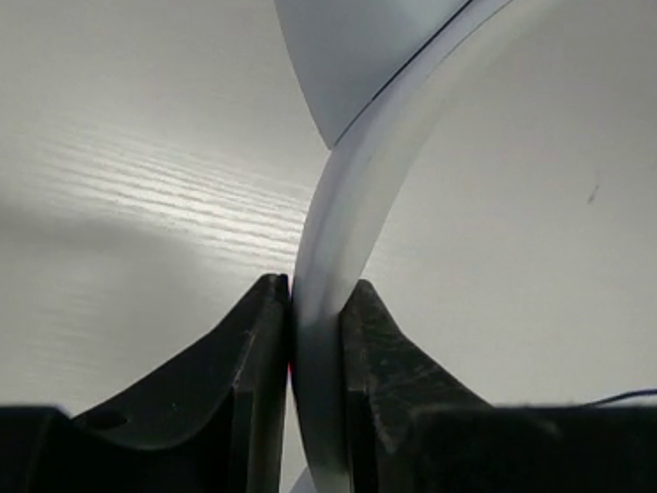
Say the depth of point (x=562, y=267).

47.9 cm

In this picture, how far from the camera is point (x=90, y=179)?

32.2 cm

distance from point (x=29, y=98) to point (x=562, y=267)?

35.2 cm

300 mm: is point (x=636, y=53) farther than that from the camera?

yes

